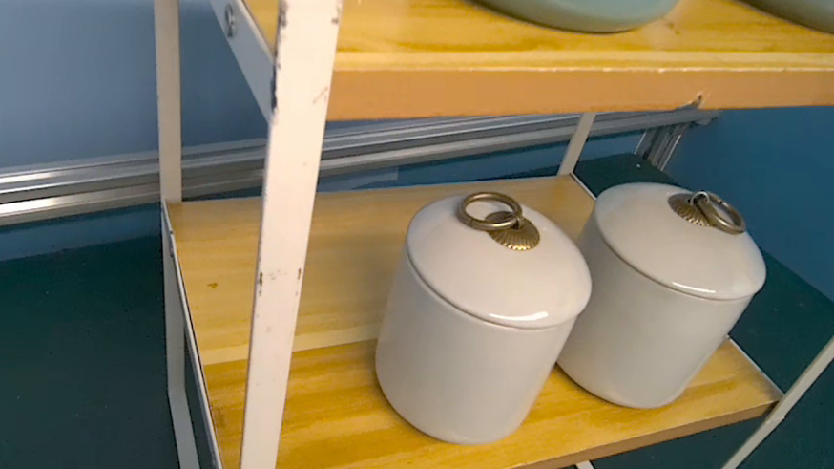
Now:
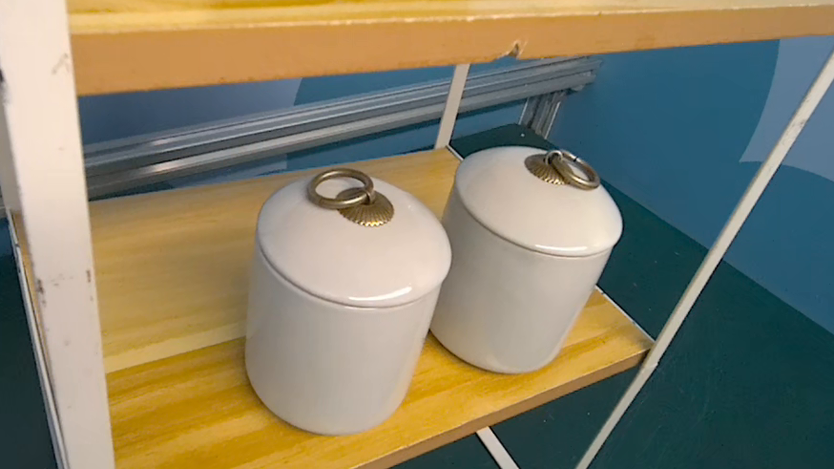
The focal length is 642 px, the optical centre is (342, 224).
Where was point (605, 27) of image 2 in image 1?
[787, 82]
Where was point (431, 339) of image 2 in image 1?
[557, 364]
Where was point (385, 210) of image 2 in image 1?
[532, 236]
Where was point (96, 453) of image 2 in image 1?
[268, 429]
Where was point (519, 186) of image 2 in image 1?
[662, 224]
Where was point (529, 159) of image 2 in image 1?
[672, 197]
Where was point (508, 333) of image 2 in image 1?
[633, 368]
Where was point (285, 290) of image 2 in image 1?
[430, 301]
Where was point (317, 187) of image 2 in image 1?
[466, 207]
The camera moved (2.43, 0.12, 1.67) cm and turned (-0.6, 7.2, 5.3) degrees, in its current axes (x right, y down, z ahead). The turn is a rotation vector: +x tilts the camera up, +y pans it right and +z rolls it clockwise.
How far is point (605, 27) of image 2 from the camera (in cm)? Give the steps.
Match in image 1: (787, 82)
Lens distortion: small, but non-square pixels can throw off triangulation
Estimated depth ≈ 17.0 cm
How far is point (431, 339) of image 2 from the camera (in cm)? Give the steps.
Match in image 1: (557, 364)
Lens distortion: small, but non-square pixels can throw off triangulation
Estimated depth ≈ 30.7 cm
